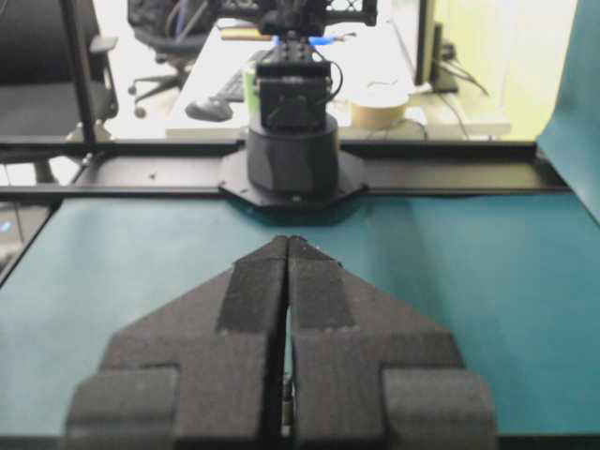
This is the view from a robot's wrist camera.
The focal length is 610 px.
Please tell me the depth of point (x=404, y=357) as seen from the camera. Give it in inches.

approx. 3.2 in

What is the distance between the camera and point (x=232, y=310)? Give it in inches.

approx. 4.0 in

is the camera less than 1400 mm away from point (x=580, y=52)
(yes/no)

yes

